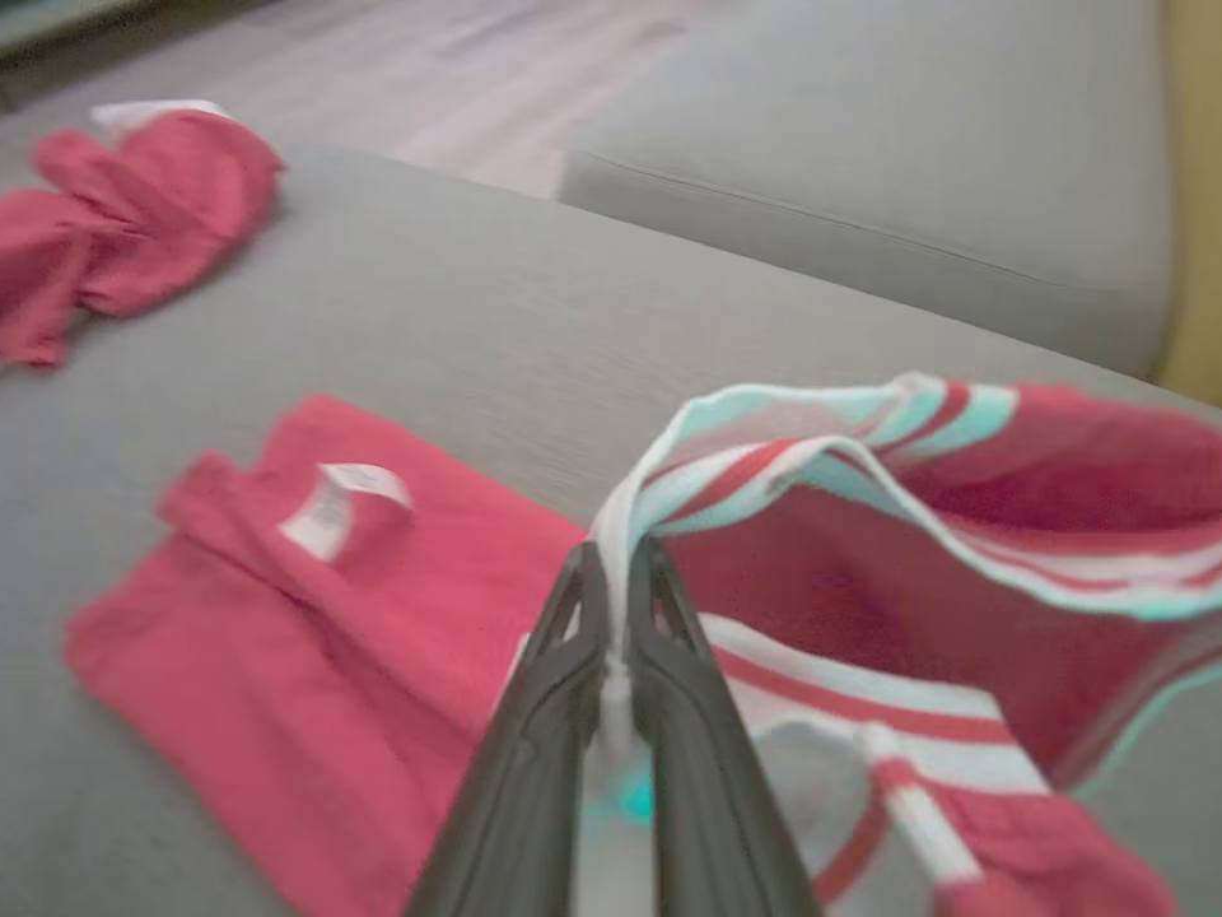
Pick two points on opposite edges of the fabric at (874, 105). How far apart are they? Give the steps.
True size ≈ 51.5 cm
Opposite edges: (683, 47), (1171, 196)
Size in pixels = √((1171 - 683)² + (196 - 47)²) = 510 px
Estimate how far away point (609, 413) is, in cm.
31.2
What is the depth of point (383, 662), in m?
0.217
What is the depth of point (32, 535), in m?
0.290
